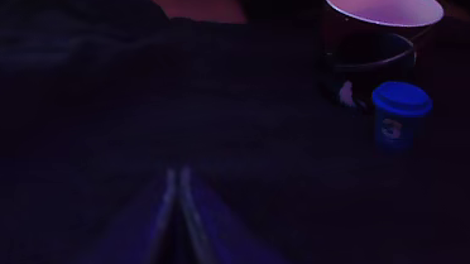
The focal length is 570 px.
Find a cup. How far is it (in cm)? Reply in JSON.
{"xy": [401, 104], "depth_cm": 36.4}
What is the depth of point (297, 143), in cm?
39.0
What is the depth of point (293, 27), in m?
0.537
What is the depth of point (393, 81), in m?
0.404
